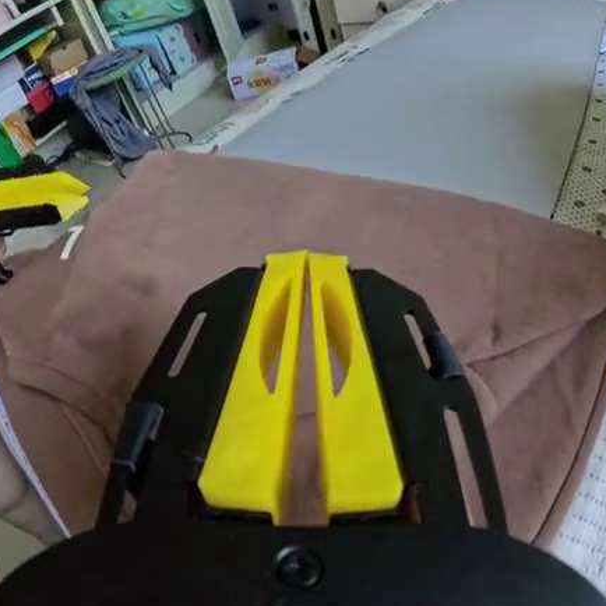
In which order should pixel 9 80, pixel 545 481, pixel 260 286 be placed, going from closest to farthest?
pixel 260 286, pixel 545 481, pixel 9 80

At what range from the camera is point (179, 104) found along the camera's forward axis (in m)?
2.19

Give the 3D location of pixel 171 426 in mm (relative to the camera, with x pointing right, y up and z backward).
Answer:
(-25, -24, -72)

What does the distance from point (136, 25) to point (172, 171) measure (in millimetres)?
2062

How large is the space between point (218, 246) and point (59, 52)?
214.9cm

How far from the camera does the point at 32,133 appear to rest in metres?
1.91

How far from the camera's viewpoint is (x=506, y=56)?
58.6 centimetres

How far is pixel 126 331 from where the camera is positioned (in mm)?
327

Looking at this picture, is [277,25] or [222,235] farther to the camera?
[277,25]

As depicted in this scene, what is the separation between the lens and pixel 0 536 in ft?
2.63

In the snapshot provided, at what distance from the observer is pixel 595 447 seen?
0.21 metres

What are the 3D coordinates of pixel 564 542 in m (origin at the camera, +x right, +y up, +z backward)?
(0.158, -0.150, -0.186)

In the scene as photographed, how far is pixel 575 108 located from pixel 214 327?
59.8 centimetres

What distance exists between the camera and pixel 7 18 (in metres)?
1.29

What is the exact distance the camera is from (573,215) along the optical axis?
12.85 inches

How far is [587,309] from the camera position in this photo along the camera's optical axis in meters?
0.24

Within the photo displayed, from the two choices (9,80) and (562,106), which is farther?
(9,80)

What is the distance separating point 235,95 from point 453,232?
210.7cm

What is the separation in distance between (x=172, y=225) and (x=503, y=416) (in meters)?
0.37

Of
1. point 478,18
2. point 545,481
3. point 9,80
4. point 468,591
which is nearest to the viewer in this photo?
point 468,591

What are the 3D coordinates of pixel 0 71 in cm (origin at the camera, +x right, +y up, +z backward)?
(-167.7, 121.8, -155.0)

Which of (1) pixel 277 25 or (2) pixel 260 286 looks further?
(1) pixel 277 25

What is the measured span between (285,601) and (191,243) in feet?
1.22
